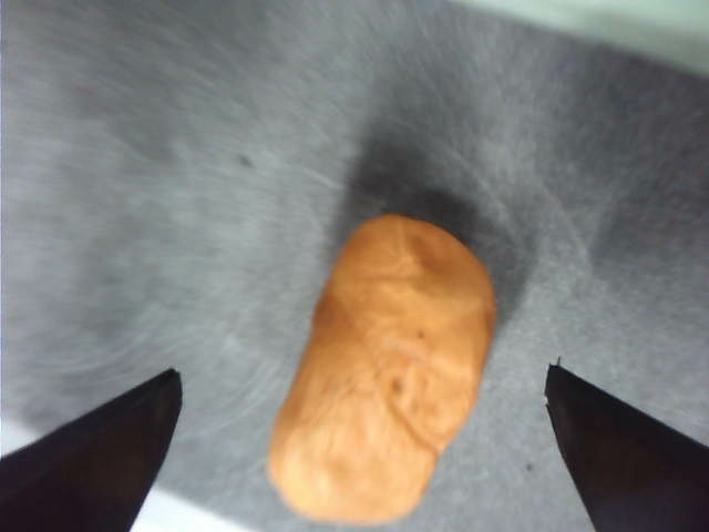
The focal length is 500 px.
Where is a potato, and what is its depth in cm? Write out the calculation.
Location: (382, 394)
Edges: (306, 348), (471, 407)
Apparent size = √((471 - 306)² + (407 - 348)²) = 175 px
Actual size ≈ 4.7 cm
Distance = focal length × actual size / apparent size = 500 × 4.7 / 175 = 13.4 cm
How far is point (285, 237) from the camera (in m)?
0.181
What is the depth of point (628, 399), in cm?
16.7
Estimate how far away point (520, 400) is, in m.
0.175
